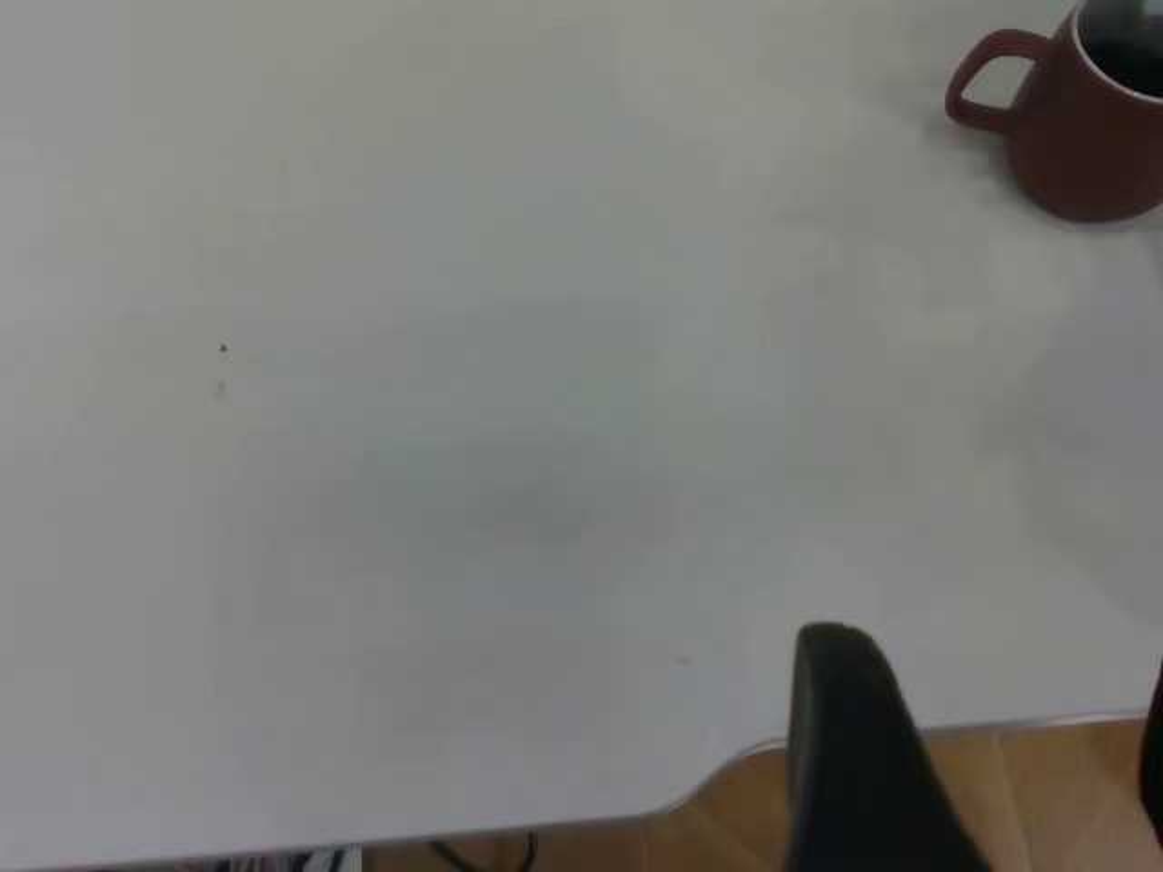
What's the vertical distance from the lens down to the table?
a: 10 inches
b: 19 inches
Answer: b
